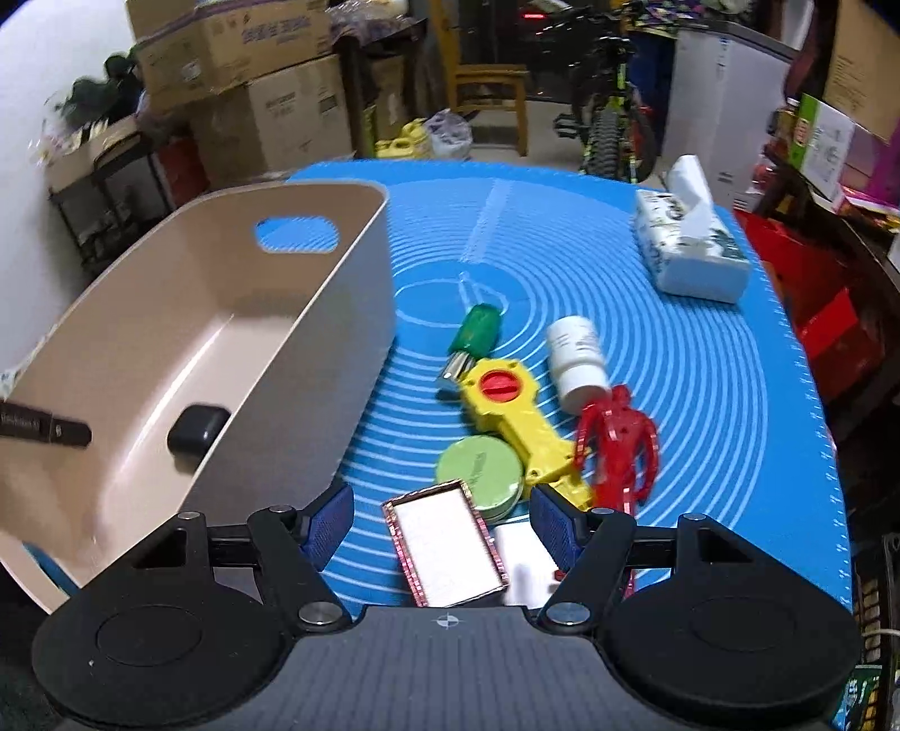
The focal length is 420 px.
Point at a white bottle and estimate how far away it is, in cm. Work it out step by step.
Location: (576, 359)
Edge pixels: (550, 372), (603, 357)
Size in pixels = sqrt((603 - 550)^2 + (372 - 357)^2) = 55 px
True size ≈ 3.7 cm
Distance from the camera = focal length * true size / size in pixels = 420 * 3.7 / 55 = 28.3 cm
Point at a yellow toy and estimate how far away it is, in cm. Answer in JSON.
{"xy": [498, 392], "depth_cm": 26.3}
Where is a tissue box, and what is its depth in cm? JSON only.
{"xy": [714, 270], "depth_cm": 31.9}
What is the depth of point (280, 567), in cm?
6.9
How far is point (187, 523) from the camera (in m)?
0.079
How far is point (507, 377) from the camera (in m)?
0.271
